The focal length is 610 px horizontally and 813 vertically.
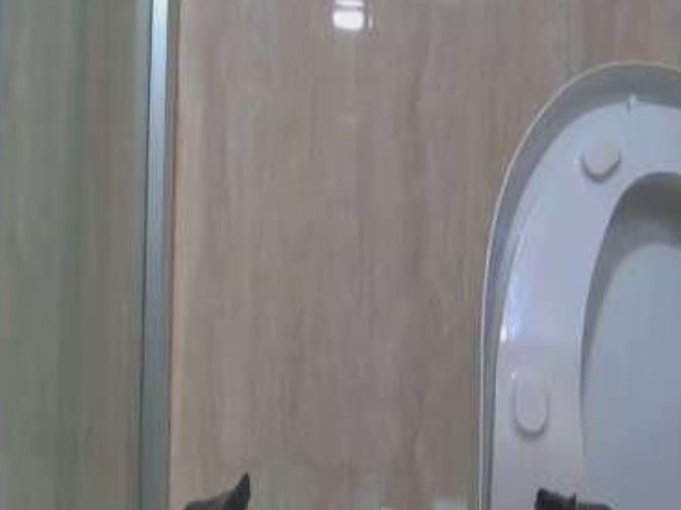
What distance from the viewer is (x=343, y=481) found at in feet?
2.659

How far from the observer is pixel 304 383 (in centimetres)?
83.1

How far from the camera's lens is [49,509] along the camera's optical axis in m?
0.658

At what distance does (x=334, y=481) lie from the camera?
81.0 centimetres

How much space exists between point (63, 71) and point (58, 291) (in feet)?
0.564

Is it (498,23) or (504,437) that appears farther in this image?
(498,23)

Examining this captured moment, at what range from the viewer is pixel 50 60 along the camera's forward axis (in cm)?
61.5

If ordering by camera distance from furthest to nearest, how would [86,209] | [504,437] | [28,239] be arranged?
1. [86,209]
2. [28,239]
3. [504,437]

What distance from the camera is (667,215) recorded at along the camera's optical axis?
608 millimetres

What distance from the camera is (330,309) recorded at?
84.5 cm

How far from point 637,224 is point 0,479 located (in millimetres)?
645

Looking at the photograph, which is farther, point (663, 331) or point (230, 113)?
point (230, 113)

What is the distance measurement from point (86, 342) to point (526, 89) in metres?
0.647

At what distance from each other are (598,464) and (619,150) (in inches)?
9.33

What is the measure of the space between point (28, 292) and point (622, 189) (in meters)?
0.580

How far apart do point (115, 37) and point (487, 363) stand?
573 mm

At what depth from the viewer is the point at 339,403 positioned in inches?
32.49

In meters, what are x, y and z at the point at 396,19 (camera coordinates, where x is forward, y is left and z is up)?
(0.895, -0.080, 0.255)

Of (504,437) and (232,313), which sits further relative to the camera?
(232,313)

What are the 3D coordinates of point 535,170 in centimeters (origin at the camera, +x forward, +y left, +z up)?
(61.8, -19.9, 6.4)

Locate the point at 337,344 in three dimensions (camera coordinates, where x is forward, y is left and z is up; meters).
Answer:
(0.837, 0.007, -0.095)

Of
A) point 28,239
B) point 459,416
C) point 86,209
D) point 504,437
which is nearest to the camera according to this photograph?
point 504,437

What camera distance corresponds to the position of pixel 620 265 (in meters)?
0.610
